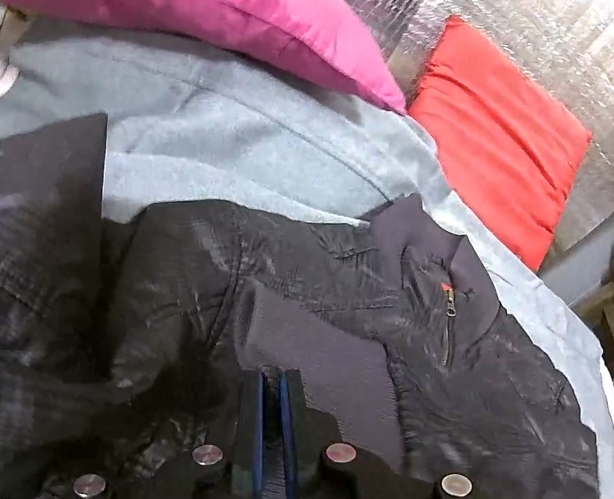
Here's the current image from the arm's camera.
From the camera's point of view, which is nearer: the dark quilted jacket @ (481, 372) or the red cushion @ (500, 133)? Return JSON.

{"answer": "dark quilted jacket"}

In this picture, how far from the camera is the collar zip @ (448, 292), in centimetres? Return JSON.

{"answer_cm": 32.9}

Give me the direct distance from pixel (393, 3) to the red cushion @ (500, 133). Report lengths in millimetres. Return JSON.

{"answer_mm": 323}

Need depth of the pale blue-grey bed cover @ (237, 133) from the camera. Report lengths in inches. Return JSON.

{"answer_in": 12.4}

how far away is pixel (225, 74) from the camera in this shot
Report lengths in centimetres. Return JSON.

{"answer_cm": 31.3}

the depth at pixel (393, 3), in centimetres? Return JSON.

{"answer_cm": 62.0}

